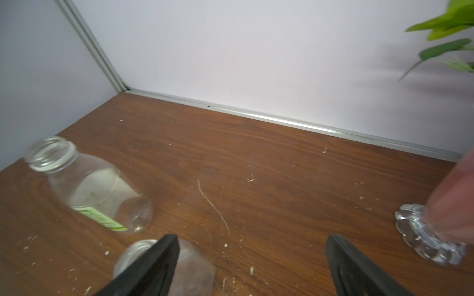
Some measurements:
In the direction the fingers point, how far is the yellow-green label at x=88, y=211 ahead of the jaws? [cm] Still 11.1 centimeters.
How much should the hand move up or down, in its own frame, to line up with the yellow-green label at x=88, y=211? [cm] The gripper should go 9.3 centimeters down.
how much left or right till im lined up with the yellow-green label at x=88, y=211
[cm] It's 22.8 centimeters left.
